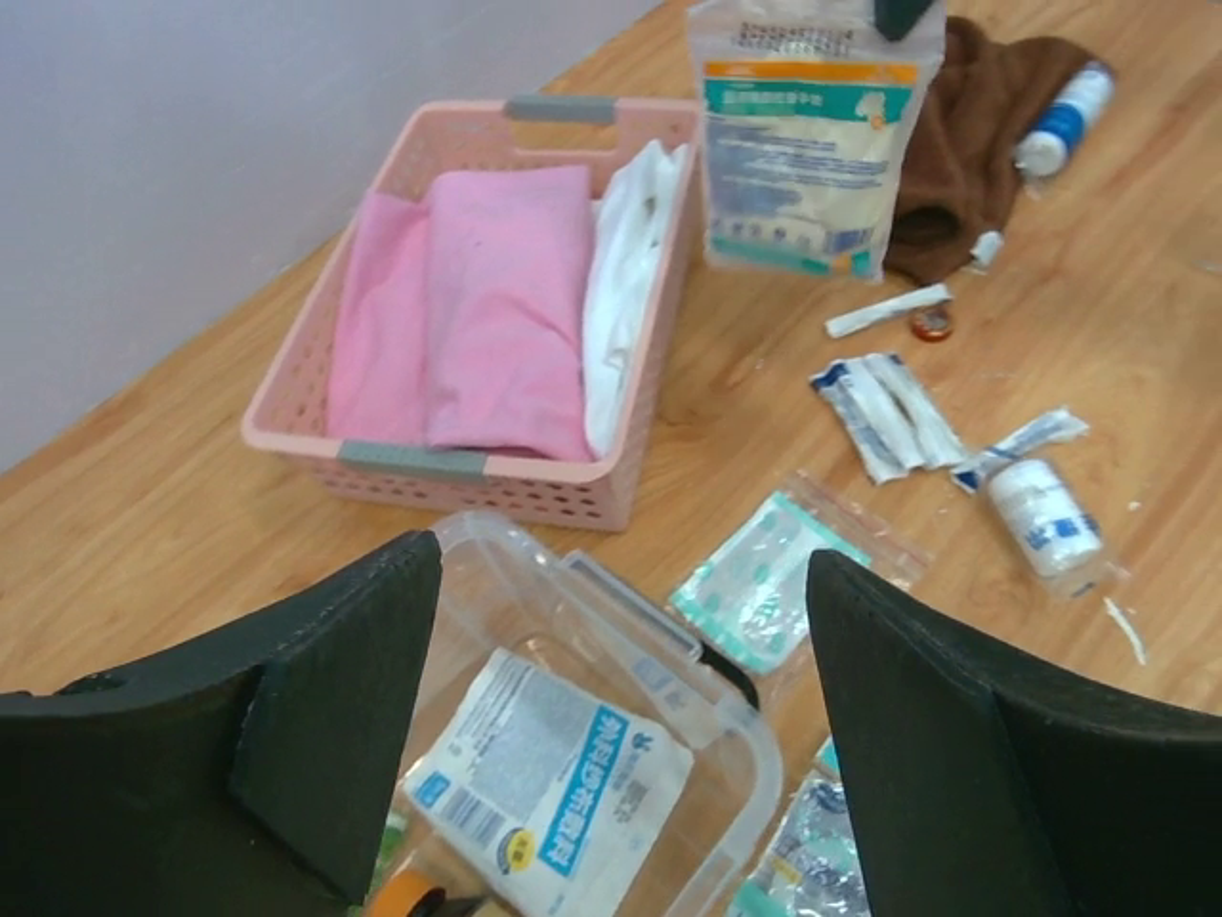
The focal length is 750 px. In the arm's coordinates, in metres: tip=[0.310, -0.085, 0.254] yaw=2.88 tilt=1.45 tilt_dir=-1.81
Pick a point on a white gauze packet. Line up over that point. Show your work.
White gauze packet: at (554, 788)
Where the gripper would land: (709, 785)
Gap right in the image: about -0.069 m
Gap up in the image: about -0.004 m
Image right, in the arm's axes = (cos(yaw), sin(yaw)) = (cos(2.88), sin(2.88)) = (-0.966, 0.259)
Image up, in the arm's axes = (-sin(yaw), cos(yaw)) = (-0.259, -0.966)
Move = gap right * image right + gap up * image up = -0.069 * (-0.966, 0.259) + (-0.004) * (-0.259, -0.966) = (0.068, -0.014) m
Goal = tip + move = (0.310, -0.085) + (0.068, -0.014) = (0.378, -0.099) m
Distance to move = sqrt(0.068^2 + (-0.014)^2) = 0.069 m
Lined up already (within 0.02 m)? 0.069 >= 0.02, so no
